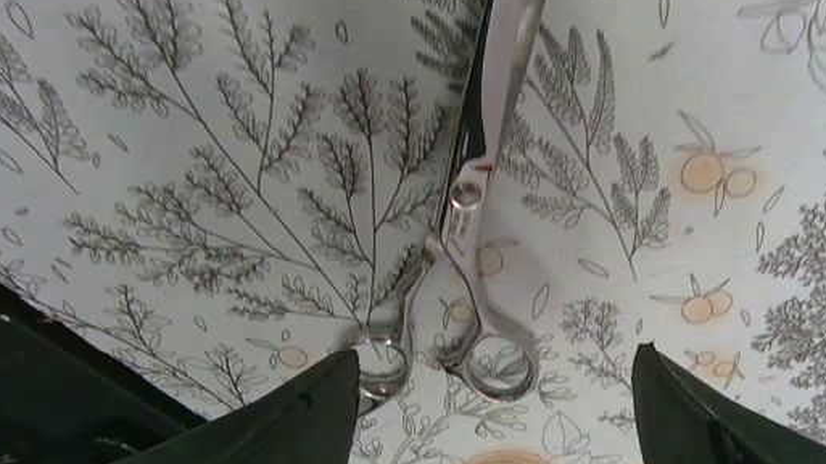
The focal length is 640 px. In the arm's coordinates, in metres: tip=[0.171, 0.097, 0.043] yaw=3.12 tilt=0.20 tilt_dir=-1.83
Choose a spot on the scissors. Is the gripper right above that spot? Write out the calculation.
Scissors: pixel (509, 24)
Spot straight below the gripper: (491, 274)
Error right in the image ≈ 0.004 m
Error up in the image ≈ 0.068 m
Image right, in the arm's axes = (cos(yaw), sin(yaw)) = (cos(3.12), sin(3.12)) = (-1.000, 0.022)
Image up, in the arm's axes = (-sin(yaw), cos(yaw)) = (-0.022, -1.000)
Move = error right × image right + error up × image up = 0.004 × (-1.000, 0.022) + 0.068 × (-0.022, -1.000) = (-0.005, -0.068) m
New position = tip + move = (0.171, 0.097) + (-0.005, -0.068) = (0.166, 0.029) m
Length of the move = √((-0.005)² + (-0.068)²) = 0.068 m
Lined up (within 0.02 m)? 0.068 ≥ 0.02, so no
